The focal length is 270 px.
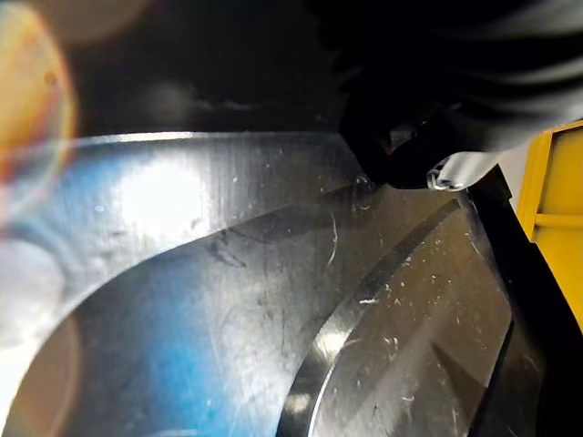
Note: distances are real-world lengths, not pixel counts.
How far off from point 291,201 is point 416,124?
0.060m

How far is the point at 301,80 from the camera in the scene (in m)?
0.101

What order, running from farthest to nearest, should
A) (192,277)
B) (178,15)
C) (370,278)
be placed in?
1. (370,278)
2. (192,277)
3. (178,15)

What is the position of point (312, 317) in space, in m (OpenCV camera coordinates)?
(0.005, 0.036, 0.108)

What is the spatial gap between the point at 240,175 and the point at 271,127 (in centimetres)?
2.4

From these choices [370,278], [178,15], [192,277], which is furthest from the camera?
[370,278]

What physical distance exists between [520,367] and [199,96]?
0.511 feet

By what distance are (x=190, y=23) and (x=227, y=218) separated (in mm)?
58

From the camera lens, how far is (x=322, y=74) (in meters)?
0.101

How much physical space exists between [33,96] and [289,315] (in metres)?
0.099

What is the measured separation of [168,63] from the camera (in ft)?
0.262

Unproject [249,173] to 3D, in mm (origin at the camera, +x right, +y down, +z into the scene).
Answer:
(-20, -20, 106)

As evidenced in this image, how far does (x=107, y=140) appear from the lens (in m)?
0.083

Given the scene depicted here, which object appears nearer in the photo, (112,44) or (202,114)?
(112,44)

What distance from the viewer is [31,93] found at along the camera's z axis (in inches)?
2.61

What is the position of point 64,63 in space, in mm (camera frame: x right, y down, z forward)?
(-60, -41, 69)

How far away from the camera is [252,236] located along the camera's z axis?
10.9cm

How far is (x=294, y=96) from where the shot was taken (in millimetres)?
105

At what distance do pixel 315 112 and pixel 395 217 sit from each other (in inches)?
2.42

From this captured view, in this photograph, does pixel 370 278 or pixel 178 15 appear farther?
pixel 370 278

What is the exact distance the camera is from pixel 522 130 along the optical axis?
0.077 metres

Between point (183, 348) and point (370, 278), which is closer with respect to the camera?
point (183, 348)

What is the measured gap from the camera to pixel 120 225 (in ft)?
0.277
